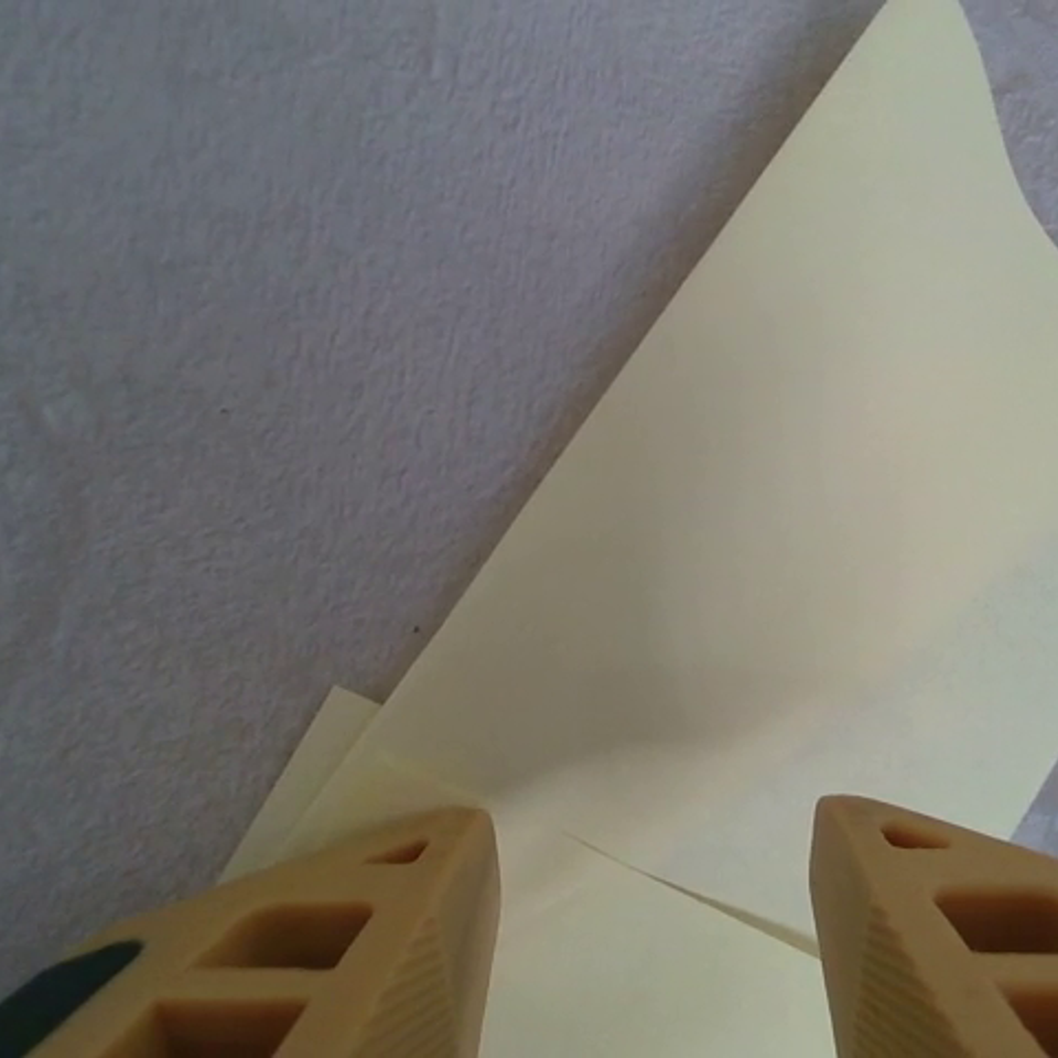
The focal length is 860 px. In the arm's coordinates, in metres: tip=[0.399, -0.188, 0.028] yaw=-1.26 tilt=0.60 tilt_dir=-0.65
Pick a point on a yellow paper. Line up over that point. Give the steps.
Yellow paper: at (825, 508)
Where the gripper would land: (608, 803)
Offset right in the picture ≈ 0.031 m
Offset up in the picture ≈ 0.034 m
Picture right, in the arm's axes = (cos(yaw), sin(yaw)) = (cos(-1.26), sin(-1.26)) = (0.306, -0.952)
Picture up, in the arm's axes = (-sin(yaw), cos(yaw)) = (0.952, 0.306)
Move = offset right × picture right + offset up × picture up = 0.031 × (0.306, -0.952) + 0.034 × (0.952, 0.306) = (0.042, -0.019) m
Target = tip + move = (0.399, -0.188) + (0.042, -0.019) = (0.441, -0.207) m
Distance to move = √(0.042² + (-0.019)²) = 0.046 m
Lined up already (within 0.02 m)? 0.046 ≥ 0.02, so no
